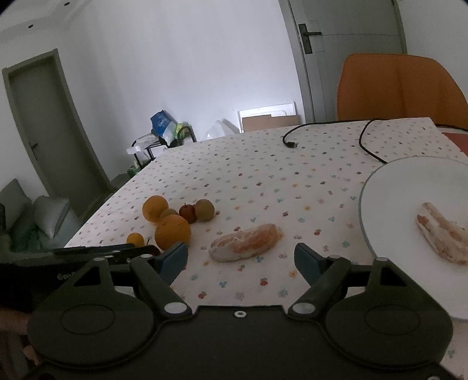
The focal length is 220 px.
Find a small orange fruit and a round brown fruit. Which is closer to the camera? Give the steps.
Small orange fruit: pixel (173, 230), depth ≈ 22.1 cm
Round brown fruit: pixel (204, 207), depth ≈ 26.1 cm
Compare the depths: 22.1 < 26.1
Answer: small orange fruit
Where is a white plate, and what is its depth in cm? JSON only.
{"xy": [392, 195], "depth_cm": 18.3}
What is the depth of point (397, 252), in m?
0.143
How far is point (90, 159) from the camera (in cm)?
218.6
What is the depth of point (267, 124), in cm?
158.9
